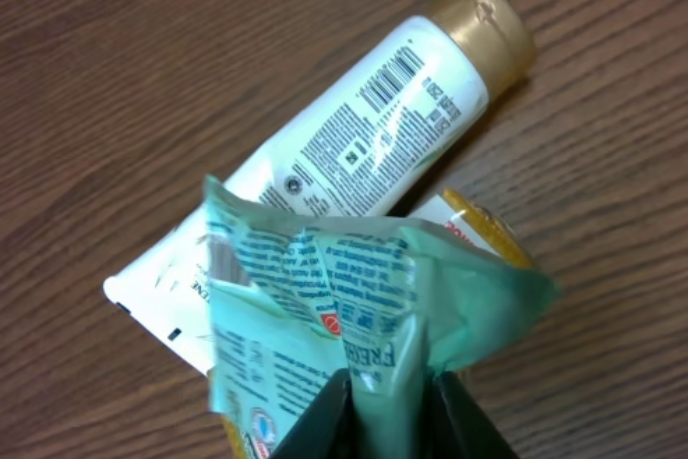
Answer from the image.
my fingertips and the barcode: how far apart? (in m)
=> 0.123 metres.
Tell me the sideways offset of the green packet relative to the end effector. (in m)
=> Left by 0.003 metres.
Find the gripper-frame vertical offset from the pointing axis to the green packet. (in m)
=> Up by 0.025 metres.
